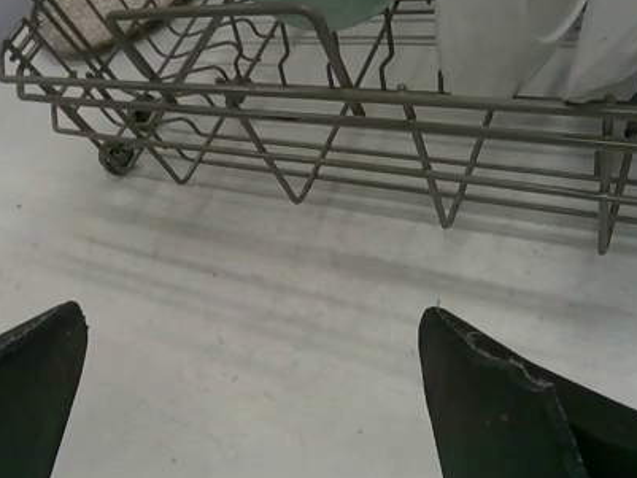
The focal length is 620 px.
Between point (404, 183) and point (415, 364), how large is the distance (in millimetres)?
140

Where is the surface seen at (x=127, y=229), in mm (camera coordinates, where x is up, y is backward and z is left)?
(8, -536, 168)

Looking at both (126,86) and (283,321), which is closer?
(126,86)

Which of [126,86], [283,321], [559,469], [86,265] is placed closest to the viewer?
[559,469]

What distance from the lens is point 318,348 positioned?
41.1 cm

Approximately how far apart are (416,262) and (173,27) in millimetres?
432

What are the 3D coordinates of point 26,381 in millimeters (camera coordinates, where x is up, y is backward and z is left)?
(-26, -111, 54)

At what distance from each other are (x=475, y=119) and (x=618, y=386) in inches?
8.31

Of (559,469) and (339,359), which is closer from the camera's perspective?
(559,469)

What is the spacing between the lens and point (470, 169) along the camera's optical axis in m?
0.43

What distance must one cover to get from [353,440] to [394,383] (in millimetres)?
42

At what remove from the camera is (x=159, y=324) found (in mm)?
466

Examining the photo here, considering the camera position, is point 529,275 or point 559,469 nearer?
point 559,469

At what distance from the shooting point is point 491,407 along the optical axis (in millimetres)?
103

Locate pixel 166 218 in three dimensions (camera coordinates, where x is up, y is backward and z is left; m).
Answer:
(0.018, -0.527, 0.131)

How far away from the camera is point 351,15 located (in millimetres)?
346

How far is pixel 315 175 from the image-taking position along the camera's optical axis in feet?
1.57

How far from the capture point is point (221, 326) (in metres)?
0.45

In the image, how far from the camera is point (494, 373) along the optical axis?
0.10 m

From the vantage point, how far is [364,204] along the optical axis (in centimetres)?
46.4

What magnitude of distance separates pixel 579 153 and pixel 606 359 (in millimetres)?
143

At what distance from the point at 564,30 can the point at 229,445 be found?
1.068ft

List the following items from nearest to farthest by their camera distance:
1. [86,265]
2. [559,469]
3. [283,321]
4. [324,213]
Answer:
[559,469]
[283,321]
[324,213]
[86,265]
